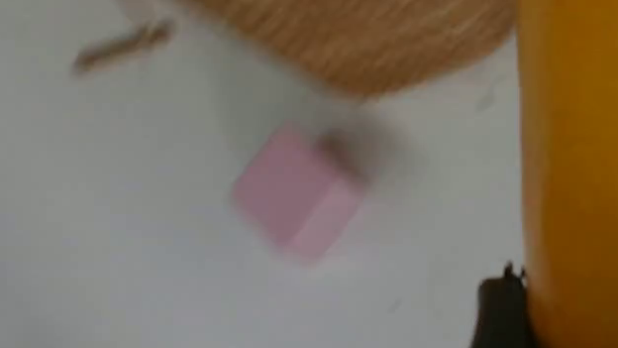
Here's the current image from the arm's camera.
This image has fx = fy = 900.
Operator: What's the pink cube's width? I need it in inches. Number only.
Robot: 1.8
